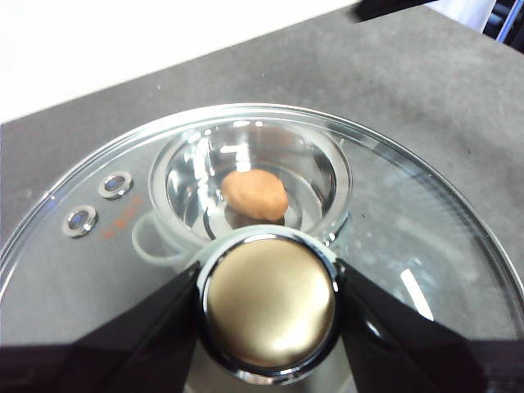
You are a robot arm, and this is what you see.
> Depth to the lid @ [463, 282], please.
19.6 inches.
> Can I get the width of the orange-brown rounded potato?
3.3 inches.
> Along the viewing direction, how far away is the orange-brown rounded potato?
17.9 inches.
